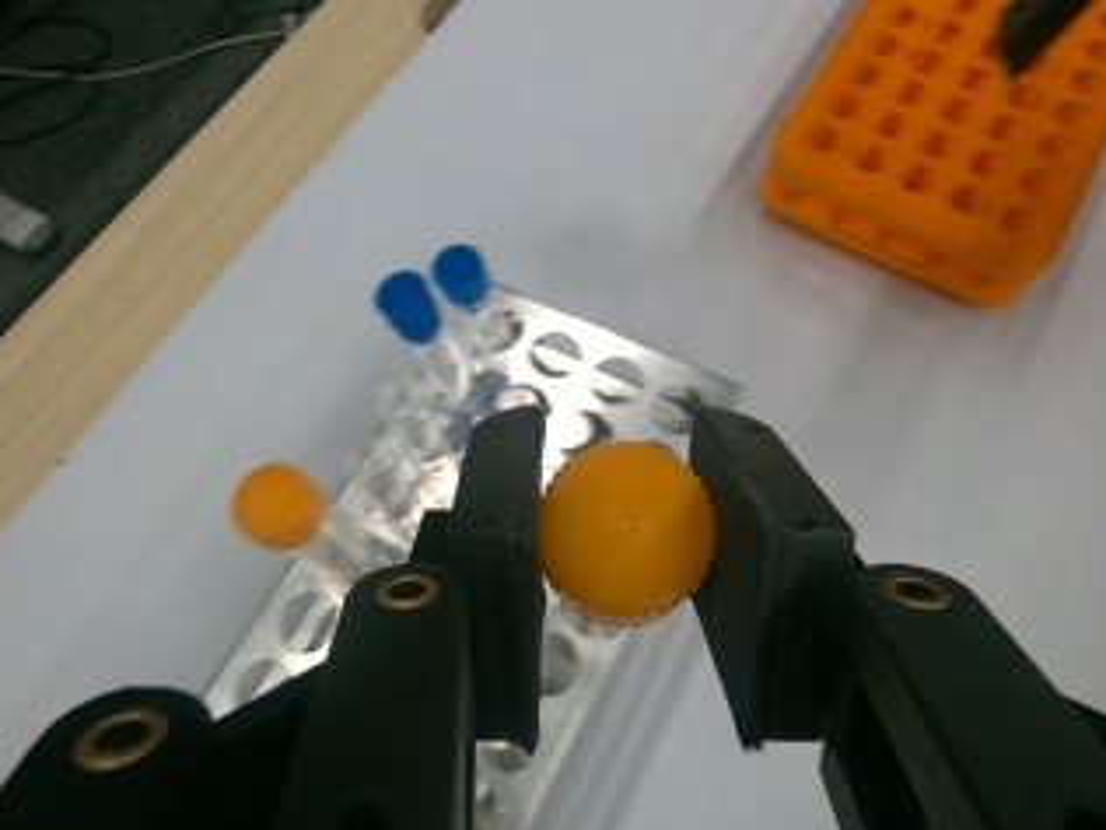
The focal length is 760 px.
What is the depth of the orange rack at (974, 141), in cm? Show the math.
Physical size ~ 12.4 cm
Edges: (837, 45), (1097, 167)
Apparent size = sqrt((1097 - 837)**2 + (167 - 45)**2) = 287 px
Distance = focal length * physical size / apparent size = 760 * 12.4 / 287 = 32.8 cm
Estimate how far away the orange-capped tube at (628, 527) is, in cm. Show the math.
Physical size ~ 2.2 cm
Edges: (628, 443), (628, 625)
Apparent size = 625 - 443 = 182 px
Distance = focal length * physical size / apparent size = 760 * 2.2 / 182 = 9.2 cm
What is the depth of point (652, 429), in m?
0.254
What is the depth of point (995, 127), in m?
0.338
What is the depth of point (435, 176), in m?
0.398
